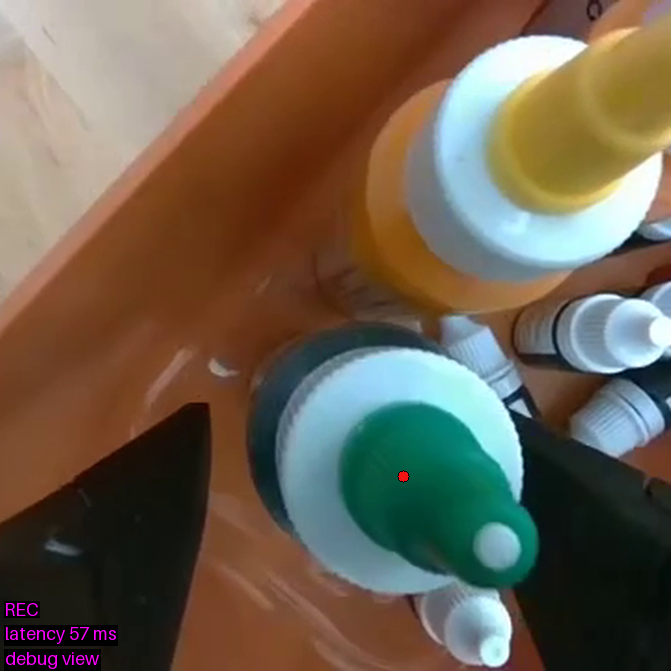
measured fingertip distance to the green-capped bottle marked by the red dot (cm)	6
